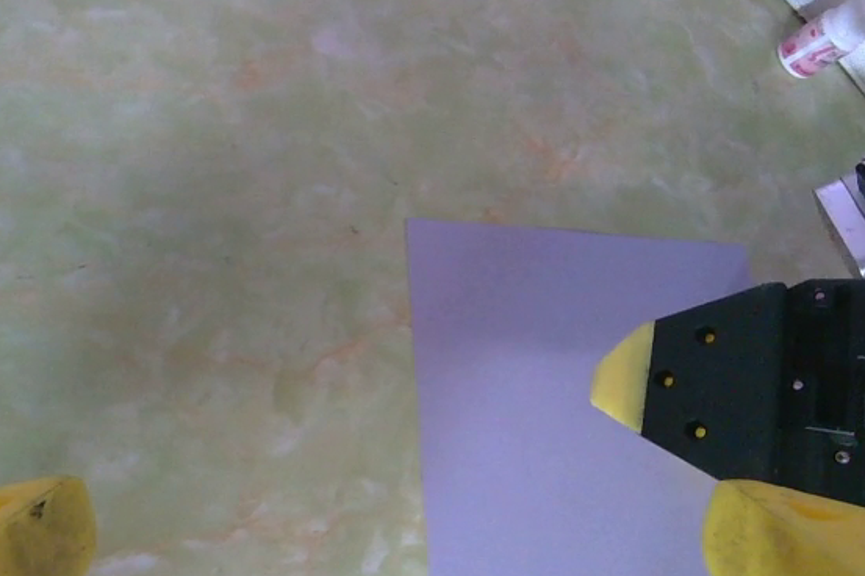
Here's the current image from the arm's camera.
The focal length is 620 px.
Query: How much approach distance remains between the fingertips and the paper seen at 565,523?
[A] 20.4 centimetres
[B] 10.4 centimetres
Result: B
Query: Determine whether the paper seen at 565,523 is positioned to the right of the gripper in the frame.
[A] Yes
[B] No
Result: A
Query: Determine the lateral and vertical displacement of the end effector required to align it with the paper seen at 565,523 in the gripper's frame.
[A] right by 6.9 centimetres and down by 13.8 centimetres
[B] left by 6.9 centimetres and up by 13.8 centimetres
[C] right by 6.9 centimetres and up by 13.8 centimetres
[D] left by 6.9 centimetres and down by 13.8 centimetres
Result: A
